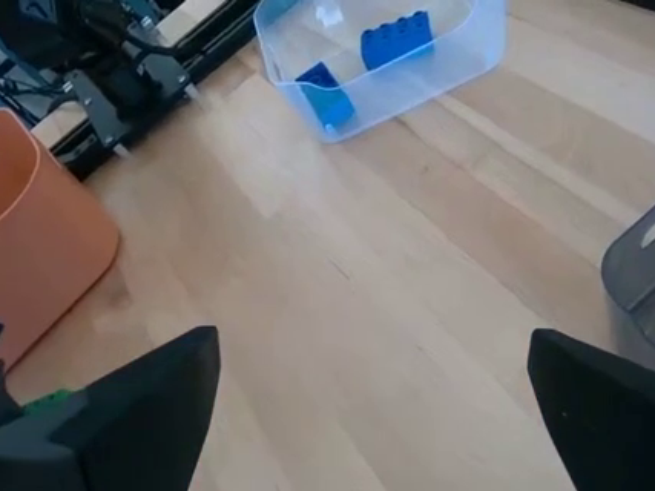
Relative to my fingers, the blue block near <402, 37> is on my right.
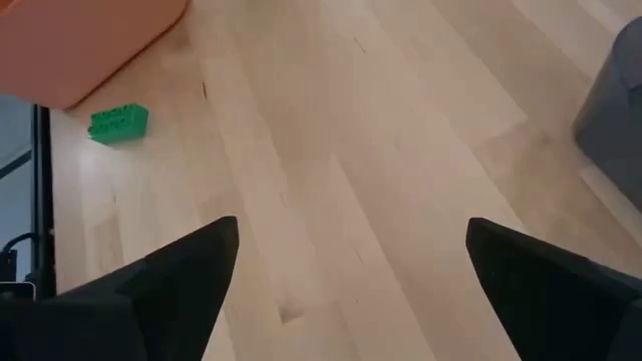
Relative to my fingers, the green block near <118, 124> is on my left.
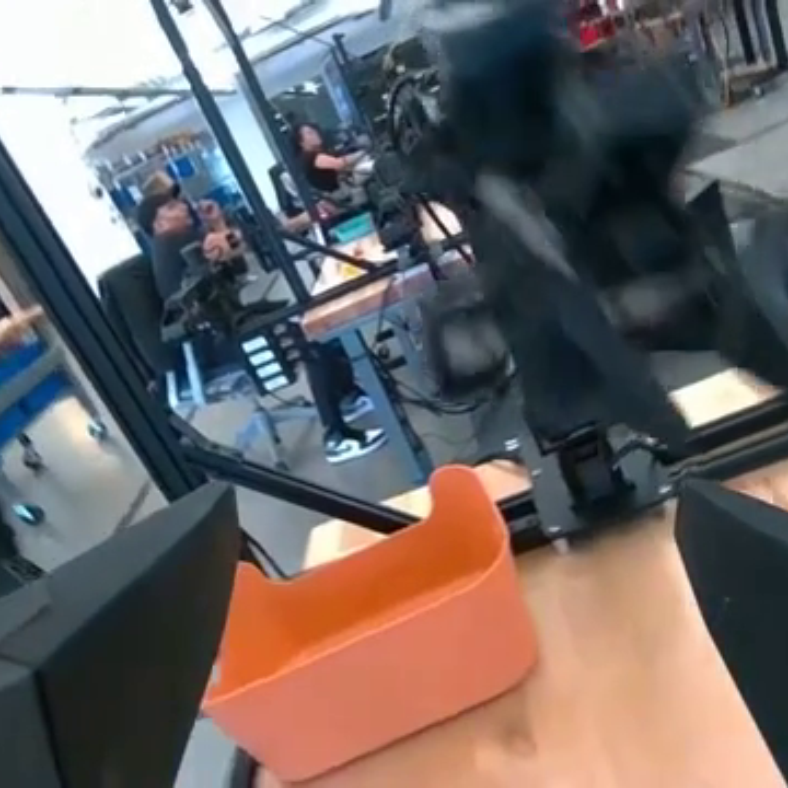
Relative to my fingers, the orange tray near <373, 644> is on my left.
